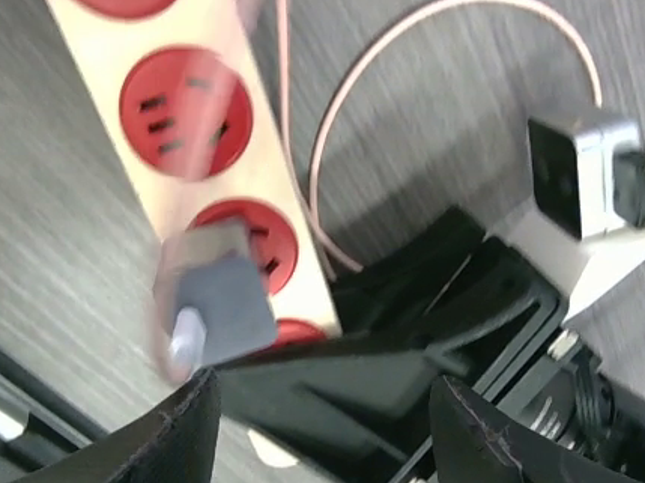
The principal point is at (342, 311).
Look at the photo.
what's the x/y/z offset of the beige power strip from the fingertips in mm? camera axes: x right, y down, z forward -> (-55, -85, -3)
